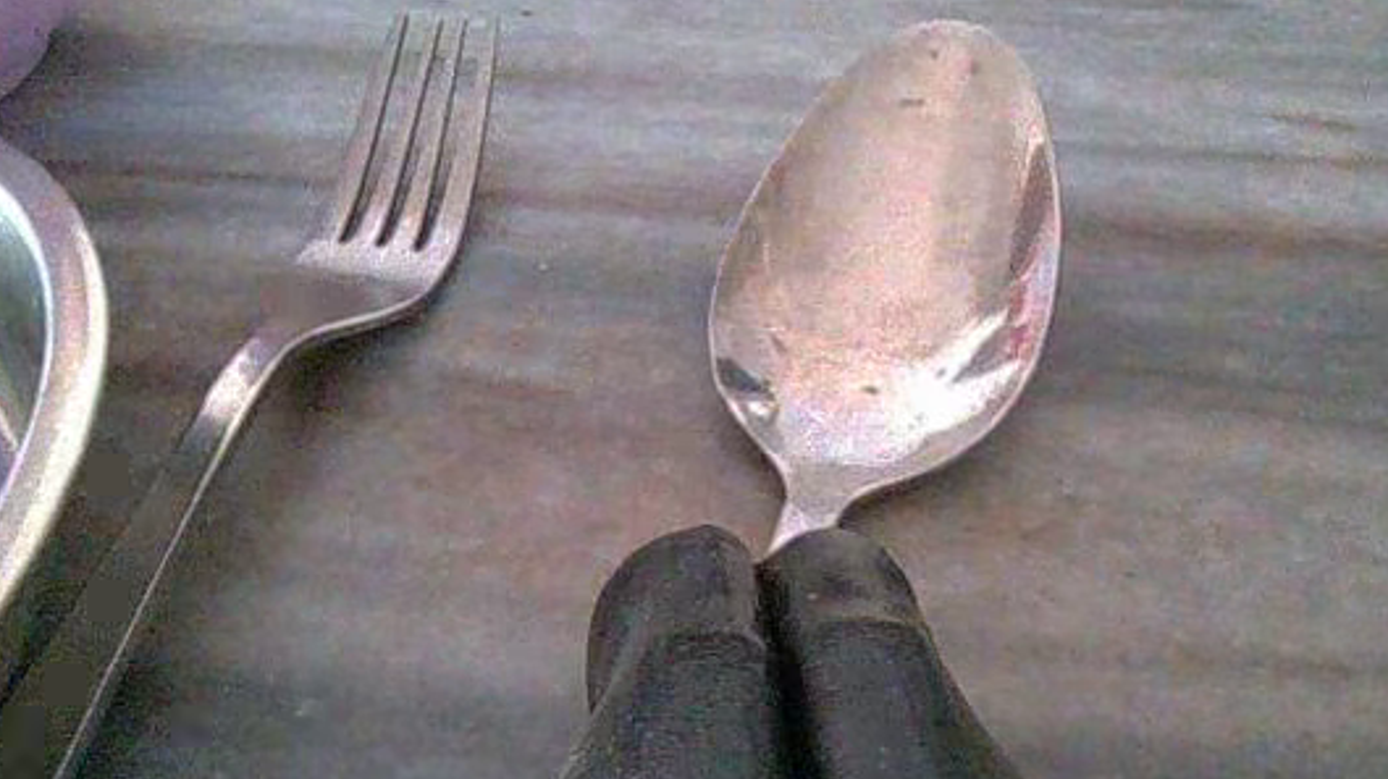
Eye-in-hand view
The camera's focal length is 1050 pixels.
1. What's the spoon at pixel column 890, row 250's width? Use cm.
Measured across, the spoon at pixel column 890, row 250 comes to 4.9 cm.
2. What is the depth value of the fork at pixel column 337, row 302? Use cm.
The fork at pixel column 337, row 302 lies at roughly 13.2 cm from the camera.
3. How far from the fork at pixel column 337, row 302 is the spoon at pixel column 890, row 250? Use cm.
Measured in 3D, the distance from the spoon at pixel column 890, row 250 to the fork at pixel column 337, row 302 is 7.0 cm.
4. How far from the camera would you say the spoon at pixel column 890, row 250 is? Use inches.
The spoon at pixel column 890, row 250 lies at roughly 5.2 in from the camera.
